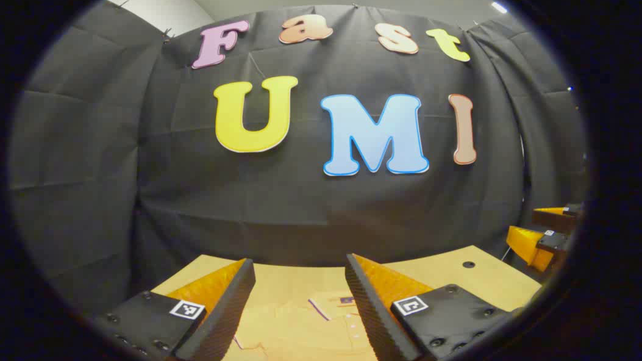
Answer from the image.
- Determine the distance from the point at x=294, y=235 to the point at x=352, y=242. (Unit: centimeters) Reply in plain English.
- The 3D distance between the point at x=294, y=235 and the point at x=352, y=242 comes to 20.6 centimeters.
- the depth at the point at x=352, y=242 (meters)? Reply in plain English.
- The point at x=352, y=242 sits 0.659 meters from the camera.
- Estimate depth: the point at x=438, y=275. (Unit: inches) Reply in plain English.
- Seen from the camera, the point at x=438, y=275 lies at a depth of 19.8 inches.
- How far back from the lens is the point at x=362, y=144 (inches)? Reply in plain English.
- The point at x=362, y=144 appears at a camera distance of 25.9 inches.
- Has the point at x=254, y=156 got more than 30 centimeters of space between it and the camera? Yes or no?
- yes
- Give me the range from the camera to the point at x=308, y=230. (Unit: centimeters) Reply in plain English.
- The point at x=308, y=230 has a depth from the camera of 66.5 centimeters.
